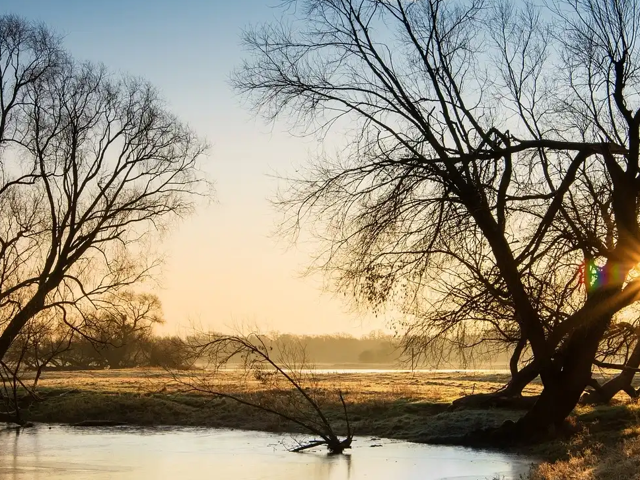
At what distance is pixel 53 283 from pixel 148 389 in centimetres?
782

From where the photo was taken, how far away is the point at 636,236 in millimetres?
18167

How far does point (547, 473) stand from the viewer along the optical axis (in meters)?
15.8

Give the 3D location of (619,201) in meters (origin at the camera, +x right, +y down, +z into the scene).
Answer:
(6.25, -0.81, 18.11)

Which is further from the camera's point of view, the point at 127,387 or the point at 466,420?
the point at 127,387

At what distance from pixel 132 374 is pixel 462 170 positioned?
38.7 m

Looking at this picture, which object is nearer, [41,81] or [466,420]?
[466,420]

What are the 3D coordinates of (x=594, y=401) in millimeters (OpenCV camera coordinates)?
(7647, 4484, 23901)

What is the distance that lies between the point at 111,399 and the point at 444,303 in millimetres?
18203

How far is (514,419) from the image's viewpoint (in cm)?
2354

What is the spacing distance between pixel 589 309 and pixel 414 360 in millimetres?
3914

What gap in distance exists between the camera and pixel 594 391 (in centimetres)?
2399

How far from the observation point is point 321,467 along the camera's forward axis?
18.2m

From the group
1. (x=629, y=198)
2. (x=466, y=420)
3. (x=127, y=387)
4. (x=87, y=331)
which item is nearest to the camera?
(x=629, y=198)

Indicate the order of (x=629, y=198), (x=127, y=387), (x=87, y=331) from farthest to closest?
1. (x=127, y=387)
2. (x=87, y=331)
3. (x=629, y=198)

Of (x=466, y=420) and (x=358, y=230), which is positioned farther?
(x=466, y=420)

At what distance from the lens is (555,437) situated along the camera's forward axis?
66.0 feet

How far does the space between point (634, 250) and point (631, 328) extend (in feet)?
8.12

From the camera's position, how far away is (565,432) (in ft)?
66.6

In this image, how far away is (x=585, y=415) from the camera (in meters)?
22.2

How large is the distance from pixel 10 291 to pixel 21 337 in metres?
1.95

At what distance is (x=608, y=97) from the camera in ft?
64.8

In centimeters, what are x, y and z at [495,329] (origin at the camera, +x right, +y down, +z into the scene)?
(397, 202, 1954)
